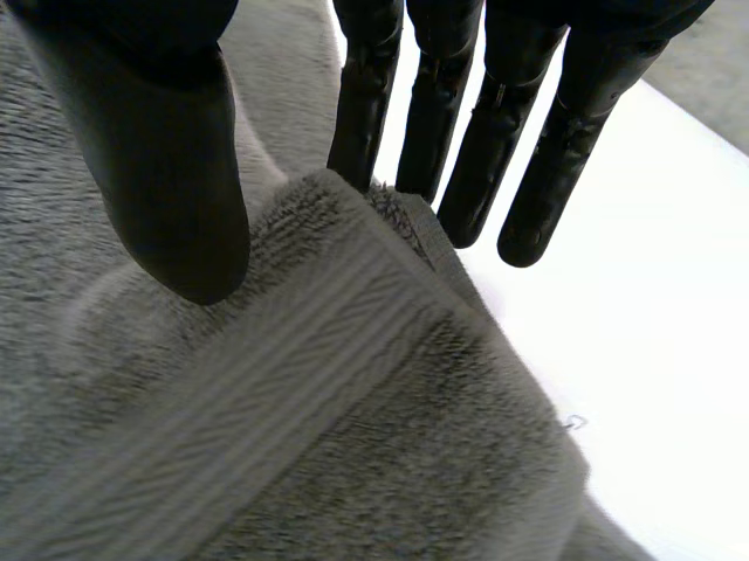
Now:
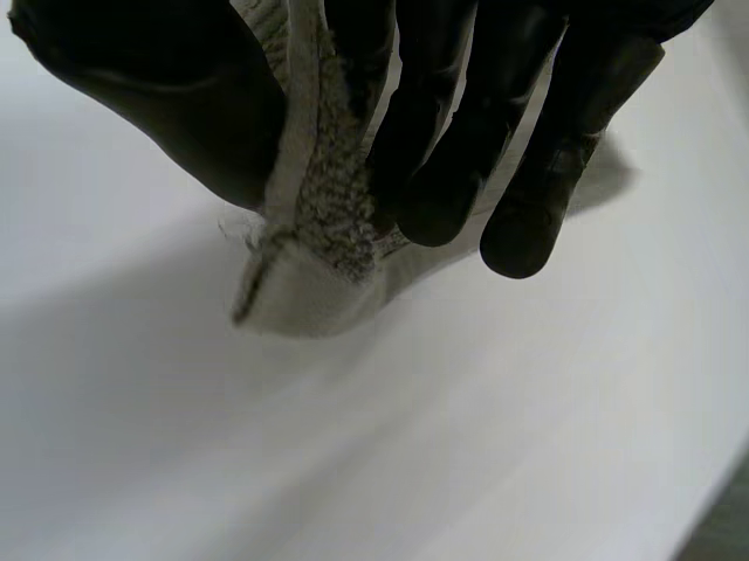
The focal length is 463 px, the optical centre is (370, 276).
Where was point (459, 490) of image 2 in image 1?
out of view
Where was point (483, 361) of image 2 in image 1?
out of view
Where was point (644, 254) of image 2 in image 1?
out of view
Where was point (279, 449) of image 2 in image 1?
out of view
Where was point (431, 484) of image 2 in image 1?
out of view
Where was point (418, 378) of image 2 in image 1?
out of view
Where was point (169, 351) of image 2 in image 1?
out of view
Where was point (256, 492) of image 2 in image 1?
out of view
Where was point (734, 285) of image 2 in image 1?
out of view
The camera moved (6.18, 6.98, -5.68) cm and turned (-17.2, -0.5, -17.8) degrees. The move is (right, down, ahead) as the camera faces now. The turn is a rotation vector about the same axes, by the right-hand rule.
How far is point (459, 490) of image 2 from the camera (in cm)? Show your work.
Same point in image 1: out of view, so can't triangulate
Estimated depth: about 26.6 cm
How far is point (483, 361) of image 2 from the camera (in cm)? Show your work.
Same point in image 1: out of view, so can't triangulate
Estimated depth: about 28.4 cm
